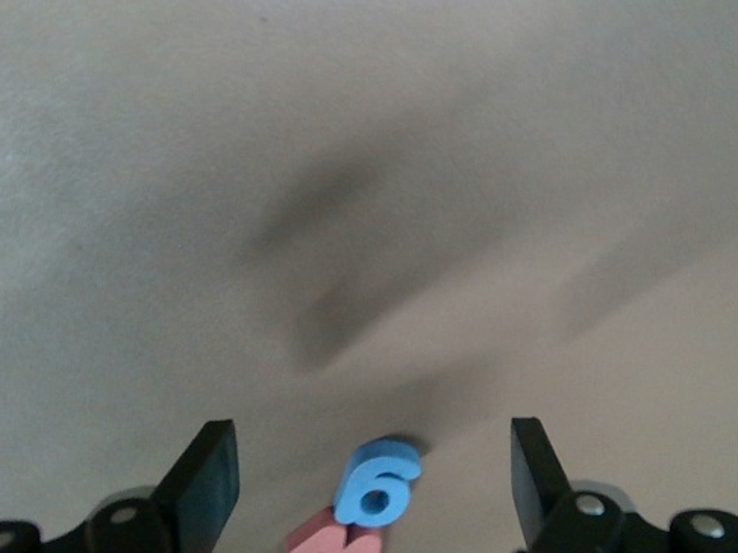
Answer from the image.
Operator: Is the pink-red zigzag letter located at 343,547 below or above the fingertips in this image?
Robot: Below
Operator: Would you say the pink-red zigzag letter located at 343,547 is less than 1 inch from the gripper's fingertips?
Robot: No
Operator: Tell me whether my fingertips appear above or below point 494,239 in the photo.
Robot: Below
